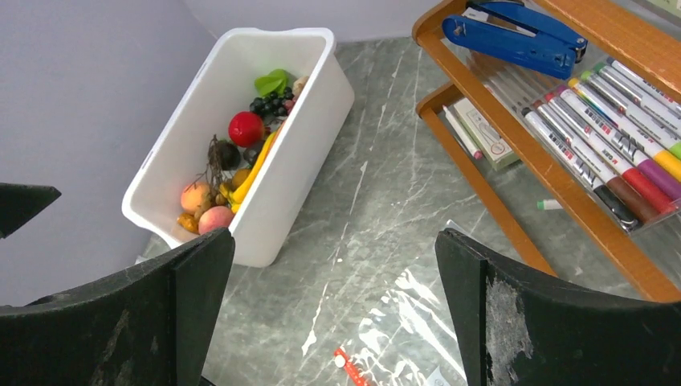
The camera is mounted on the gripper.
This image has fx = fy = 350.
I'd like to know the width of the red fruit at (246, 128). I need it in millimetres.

73 mm

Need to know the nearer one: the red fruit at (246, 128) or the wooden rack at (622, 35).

the wooden rack

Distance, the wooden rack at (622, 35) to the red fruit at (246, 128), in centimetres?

61.8 cm

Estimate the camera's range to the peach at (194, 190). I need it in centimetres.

68.7 cm

